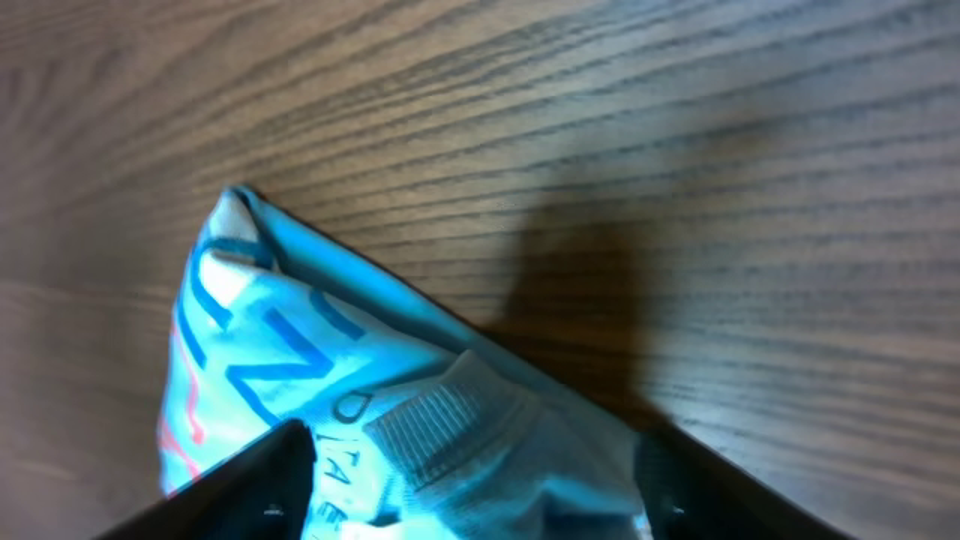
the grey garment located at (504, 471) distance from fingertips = 4.4 cm
